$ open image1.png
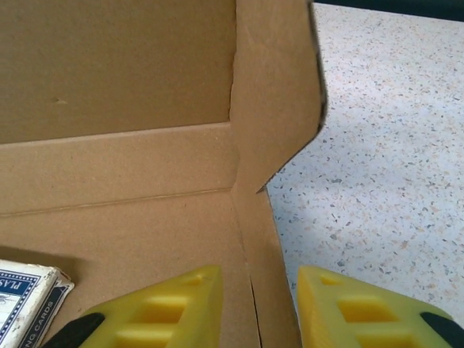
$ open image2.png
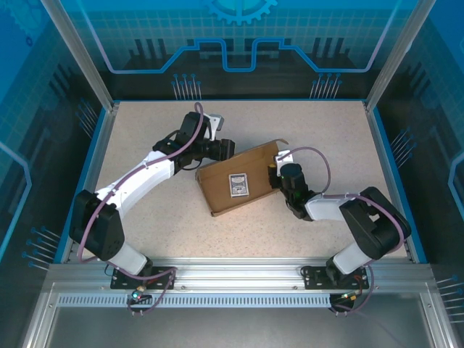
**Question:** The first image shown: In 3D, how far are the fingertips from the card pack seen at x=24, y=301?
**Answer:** 12.7 centimeters

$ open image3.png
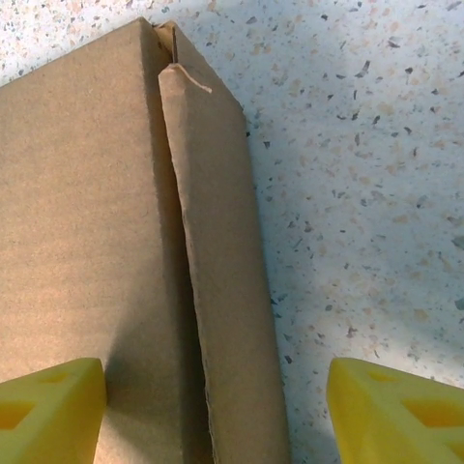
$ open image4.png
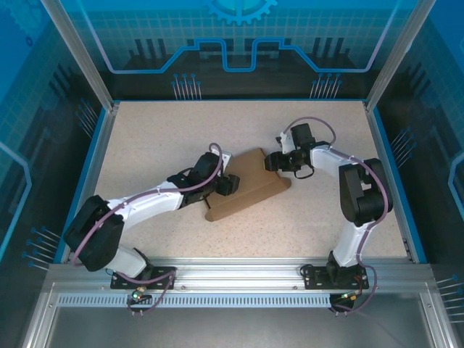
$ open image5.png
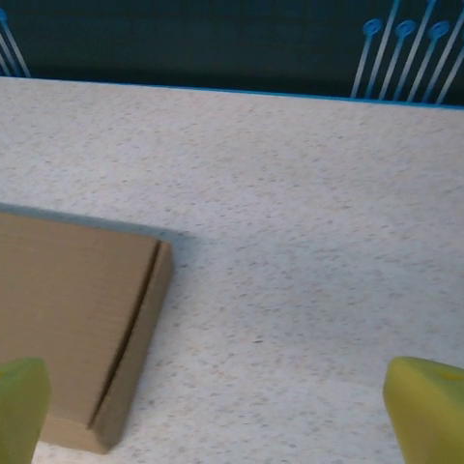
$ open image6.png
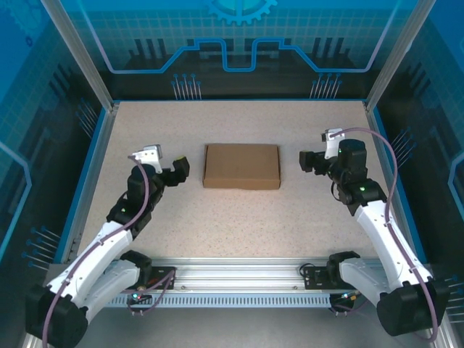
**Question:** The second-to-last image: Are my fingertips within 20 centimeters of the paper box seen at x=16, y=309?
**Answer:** no

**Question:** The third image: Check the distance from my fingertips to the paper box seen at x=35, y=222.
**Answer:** 6.7 centimeters

